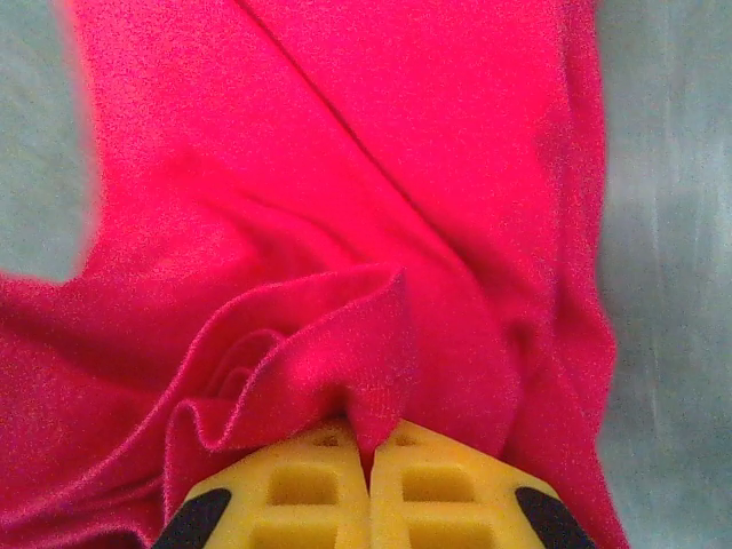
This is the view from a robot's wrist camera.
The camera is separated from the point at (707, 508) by 12.0 cm.
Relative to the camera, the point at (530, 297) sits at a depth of 12.0 cm.
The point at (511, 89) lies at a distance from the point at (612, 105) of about 2.9 cm.
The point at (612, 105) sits 12.6 cm from the camera.
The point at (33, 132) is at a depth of 29.6 cm.
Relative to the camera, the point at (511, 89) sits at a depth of 12.7 cm.
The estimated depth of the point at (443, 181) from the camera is 13.0 cm.
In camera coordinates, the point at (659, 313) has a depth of 12.3 cm.
